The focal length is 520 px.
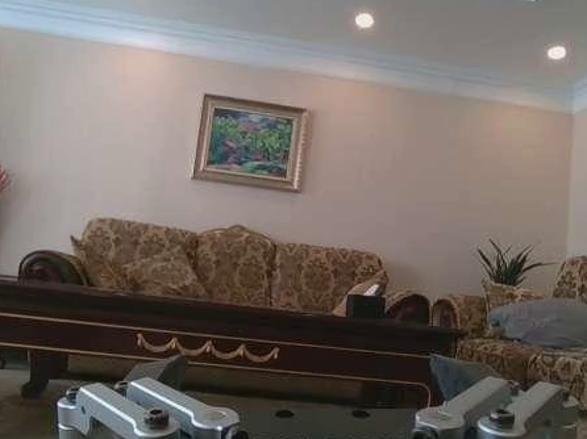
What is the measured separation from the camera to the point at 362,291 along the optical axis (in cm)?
304.4

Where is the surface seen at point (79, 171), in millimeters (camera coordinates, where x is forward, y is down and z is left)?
(3650, -340, 1524)

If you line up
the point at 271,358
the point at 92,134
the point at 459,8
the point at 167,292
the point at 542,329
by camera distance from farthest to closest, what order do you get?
the point at 92,134, the point at 459,8, the point at 167,292, the point at 542,329, the point at 271,358

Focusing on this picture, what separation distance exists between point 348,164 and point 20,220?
7.800ft

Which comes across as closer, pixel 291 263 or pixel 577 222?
pixel 291 263

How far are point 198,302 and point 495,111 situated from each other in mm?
3358

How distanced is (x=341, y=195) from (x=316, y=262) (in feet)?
2.13

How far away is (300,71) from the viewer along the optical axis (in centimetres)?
397.4

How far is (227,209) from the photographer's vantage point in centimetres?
374.2

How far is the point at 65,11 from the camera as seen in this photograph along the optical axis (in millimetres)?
3776

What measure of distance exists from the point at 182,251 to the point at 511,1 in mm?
2575

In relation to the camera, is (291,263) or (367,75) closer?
(291,263)

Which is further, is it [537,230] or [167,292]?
[537,230]

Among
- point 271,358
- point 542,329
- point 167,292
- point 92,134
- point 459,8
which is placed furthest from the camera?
point 92,134

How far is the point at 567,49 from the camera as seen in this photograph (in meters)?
3.69

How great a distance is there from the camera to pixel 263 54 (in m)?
3.94

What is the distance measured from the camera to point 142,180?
3.70 metres

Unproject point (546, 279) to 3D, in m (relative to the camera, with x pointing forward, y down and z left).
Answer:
(3.931, 0.460, -1.934)

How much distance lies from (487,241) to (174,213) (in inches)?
92.77

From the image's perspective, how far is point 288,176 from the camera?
383.0cm

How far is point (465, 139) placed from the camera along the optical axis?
405.5 centimetres

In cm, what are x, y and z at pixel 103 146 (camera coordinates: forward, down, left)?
(369.8, -52.3, 136.8)

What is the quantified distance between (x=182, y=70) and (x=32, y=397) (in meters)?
2.56
